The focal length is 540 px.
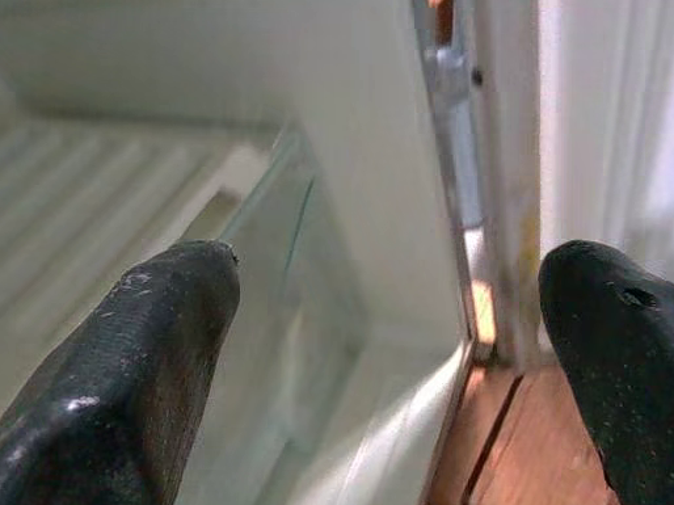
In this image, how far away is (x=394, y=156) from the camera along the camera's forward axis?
11.97 inches

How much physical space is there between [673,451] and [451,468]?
39.6cm

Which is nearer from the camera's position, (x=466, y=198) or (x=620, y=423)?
(x=620, y=423)

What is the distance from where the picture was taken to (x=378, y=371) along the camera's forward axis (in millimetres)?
435

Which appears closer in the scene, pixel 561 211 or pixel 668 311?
pixel 668 311

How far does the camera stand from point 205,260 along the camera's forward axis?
0.088 meters

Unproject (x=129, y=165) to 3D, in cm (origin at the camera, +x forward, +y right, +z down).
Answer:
(27.0, -10.7, -4.4)

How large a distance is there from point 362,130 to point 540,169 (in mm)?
99

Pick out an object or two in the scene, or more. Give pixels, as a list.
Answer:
- glass crisper cover (311, 265)

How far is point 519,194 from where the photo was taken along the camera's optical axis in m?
0.282

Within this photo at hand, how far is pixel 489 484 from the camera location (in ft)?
1.353

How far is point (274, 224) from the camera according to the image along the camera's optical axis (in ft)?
0.993

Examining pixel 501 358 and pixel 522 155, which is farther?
pixel 501 358

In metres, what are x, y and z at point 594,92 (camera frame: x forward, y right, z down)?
(0.222, 0.113, -0.070)

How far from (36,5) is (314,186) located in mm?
200

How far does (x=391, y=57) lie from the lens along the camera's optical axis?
25.4 centimetres

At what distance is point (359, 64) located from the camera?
0.263m

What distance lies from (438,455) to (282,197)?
22.9cm
